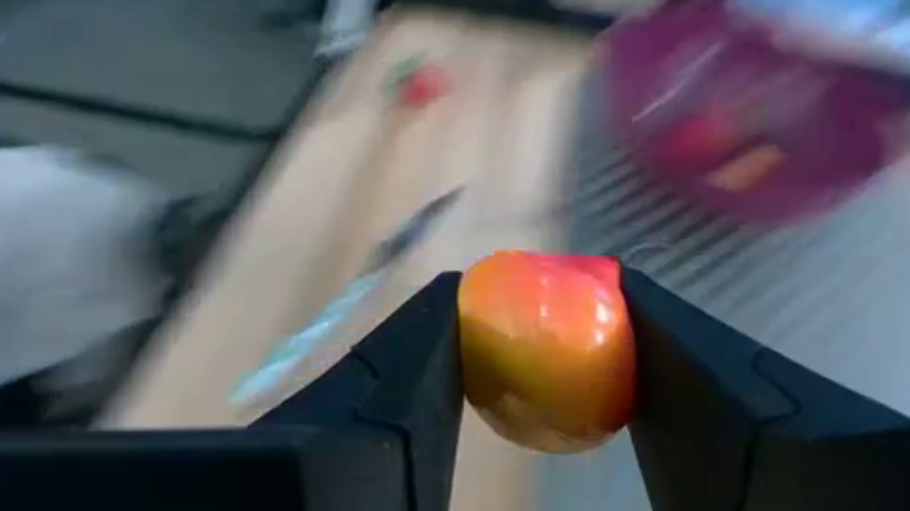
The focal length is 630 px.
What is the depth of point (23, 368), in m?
0.584
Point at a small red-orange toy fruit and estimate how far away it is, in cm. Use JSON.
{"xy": [546, 334], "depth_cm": 8.5}
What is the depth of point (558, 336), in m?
0.085
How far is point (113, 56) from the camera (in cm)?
173.9
